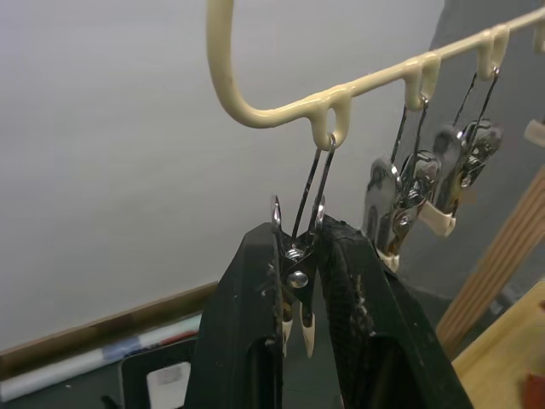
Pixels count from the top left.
How much is the distance from the surface at (317,217) to the surface at (398,290) (mm)? 34 millimetres
Compared with the surface at (337,103), is the surface at (135,335) farther from the camera? yes
does the camera sit more than 60 millimetres from the surface at (333,227) yes
Distance of the surface at (305,293) from the lens (mm)? 100 millimetres
Could you check if the surface at (342,86) is closer to the camera than 40 millimetres? no
The surface at (398,290) or the surface at (317,217), which one's closer? the surface at (398,290)
what is distance between the surface at (305,293) and the surface at (333,227)
Use mm. 24 millimetres
